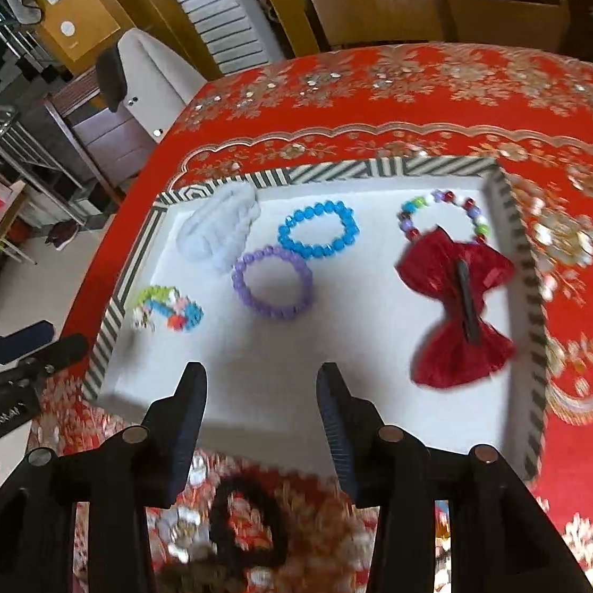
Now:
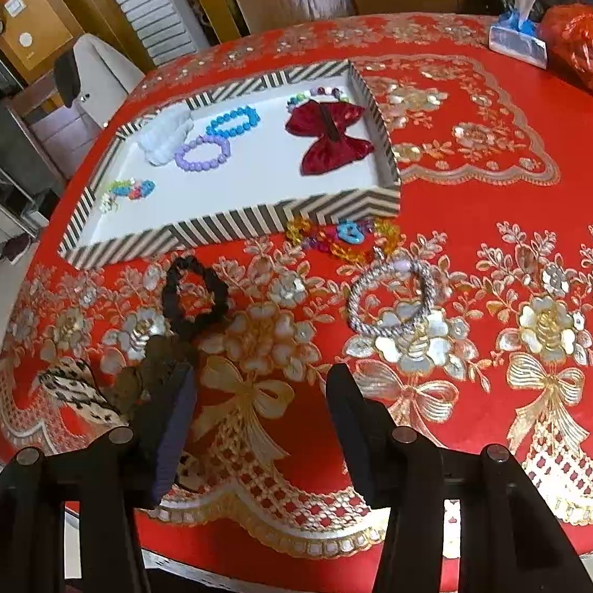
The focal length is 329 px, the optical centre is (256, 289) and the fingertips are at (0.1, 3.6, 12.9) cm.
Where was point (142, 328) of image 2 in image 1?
[185, 528]
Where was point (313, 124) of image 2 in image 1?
[440, 281]
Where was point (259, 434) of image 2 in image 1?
out of view
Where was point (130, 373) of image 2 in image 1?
[173, 585]
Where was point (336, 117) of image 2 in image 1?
[474, 281]
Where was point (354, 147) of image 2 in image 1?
[493, 350]
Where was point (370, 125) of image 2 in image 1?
[514, 295]
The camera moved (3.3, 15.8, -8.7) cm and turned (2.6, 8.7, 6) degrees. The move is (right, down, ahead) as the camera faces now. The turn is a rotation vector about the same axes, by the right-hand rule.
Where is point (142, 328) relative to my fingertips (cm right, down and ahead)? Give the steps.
Same point in image 1: (185, 528)
Lens distortion: too large to triangulate
Depth ≈ 26.1 cm
Right of the camera ≈ -9.5 cm
Down from the camera ≈ 3.2 cm
From the fingertips = (right, down, depth) − fingertips = (-9.5, 3.2, 26.1) − (0.1, 3.6, 12.9) = (-9.6, -0.4, 13.2) cm
Between the fingers? no
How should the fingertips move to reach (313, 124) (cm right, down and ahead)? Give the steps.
Same point in image 1: (440, 281)
Lens distortion: too large to triangulate
Depth ≈ 29.2 cm
Right of the camera ≈ 5.7 cm
Down from the camera ≈ -16.3 cm
From the fingertips = (right, down, depth) − fingertips = (5.7, -16.3, 29.2) − (0.1, 3.6, 12.9) = (5.6, -19.9, 16.3) cm
Between the fingers? no
